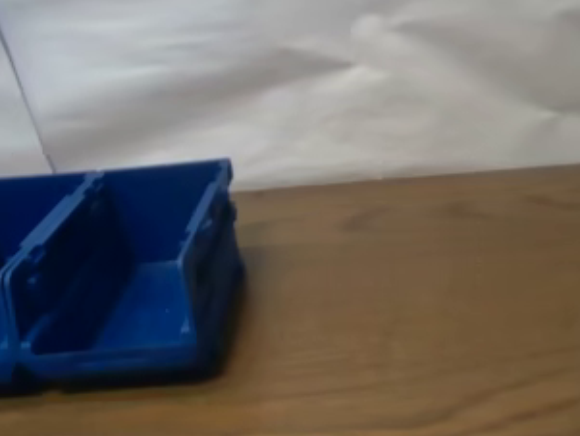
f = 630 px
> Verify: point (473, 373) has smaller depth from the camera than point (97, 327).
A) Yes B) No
A)
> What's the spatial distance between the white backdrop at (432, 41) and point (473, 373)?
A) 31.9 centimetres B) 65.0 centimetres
A)
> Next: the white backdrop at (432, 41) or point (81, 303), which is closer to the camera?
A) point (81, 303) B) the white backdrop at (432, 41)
A)
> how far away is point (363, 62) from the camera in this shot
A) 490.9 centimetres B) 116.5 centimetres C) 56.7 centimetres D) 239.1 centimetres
C)
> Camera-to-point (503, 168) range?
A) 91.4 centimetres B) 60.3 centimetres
B)
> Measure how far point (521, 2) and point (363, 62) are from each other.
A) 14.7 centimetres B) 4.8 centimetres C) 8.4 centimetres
A)
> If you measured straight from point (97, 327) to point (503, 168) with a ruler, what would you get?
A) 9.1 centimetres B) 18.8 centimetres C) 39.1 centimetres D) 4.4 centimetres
C)
